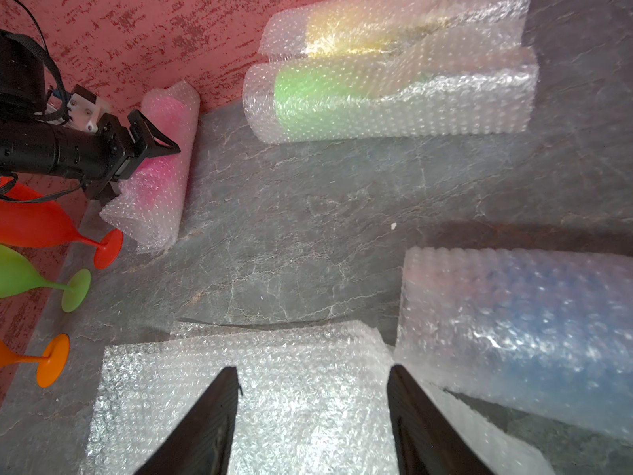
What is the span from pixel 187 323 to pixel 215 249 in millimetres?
99

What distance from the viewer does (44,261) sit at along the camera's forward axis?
0.57 metres

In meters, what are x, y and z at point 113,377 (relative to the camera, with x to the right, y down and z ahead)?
(-0.251, 0.161, 0.323)

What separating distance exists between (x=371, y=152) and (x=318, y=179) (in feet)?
0.24

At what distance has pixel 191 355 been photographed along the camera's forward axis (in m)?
0.32

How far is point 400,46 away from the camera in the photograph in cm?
29.1

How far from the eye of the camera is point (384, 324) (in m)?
0.26

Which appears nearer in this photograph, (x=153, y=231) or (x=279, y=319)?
(x=279, y=319)

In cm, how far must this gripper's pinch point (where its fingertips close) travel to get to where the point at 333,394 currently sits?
17.5

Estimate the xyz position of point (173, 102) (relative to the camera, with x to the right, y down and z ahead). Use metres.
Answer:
(-0.253, -0.222, 0.458)

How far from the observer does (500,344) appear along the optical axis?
0.486 ft

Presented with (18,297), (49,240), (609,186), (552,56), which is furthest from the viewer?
(18,297)

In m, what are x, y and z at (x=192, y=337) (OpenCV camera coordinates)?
(-0.157, 0.117, 0.334)

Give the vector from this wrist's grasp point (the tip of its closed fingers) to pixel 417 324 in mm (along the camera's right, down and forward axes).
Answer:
(63, -1, 66)

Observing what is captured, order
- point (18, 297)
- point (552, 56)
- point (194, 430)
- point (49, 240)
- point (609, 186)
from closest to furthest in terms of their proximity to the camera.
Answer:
point (194, 430)
point (609, 186)
point (552, 56)
point (49, 240)
point (18, 297)

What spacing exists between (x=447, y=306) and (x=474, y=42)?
0.23 meters

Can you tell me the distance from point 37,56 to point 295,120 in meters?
0.28

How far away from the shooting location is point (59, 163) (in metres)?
0.29

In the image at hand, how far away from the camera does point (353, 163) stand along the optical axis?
0.34 meters

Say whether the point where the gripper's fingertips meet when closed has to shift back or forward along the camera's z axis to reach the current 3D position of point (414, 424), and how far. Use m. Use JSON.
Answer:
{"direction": "back", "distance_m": 0.021}

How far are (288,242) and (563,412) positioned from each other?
26.4 centimetres

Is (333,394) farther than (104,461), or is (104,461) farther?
(104,461)

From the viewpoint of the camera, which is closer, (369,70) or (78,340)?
(369,70)

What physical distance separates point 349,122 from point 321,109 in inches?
1.36

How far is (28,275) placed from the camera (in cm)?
40.4

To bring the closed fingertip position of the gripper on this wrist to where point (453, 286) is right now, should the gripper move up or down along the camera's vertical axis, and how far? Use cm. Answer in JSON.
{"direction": "up", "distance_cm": 2.2}

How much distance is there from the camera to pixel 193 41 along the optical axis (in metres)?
0.43
